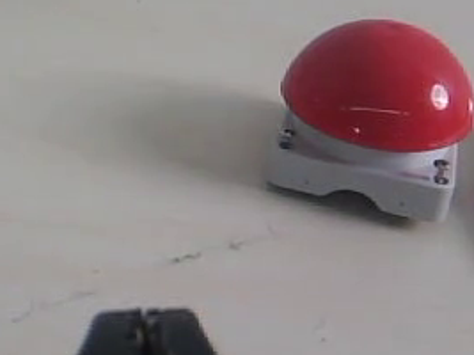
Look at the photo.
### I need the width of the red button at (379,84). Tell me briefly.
It measures about 7.6 cm.

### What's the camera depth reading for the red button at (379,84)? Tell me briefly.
About 34.5 cm.

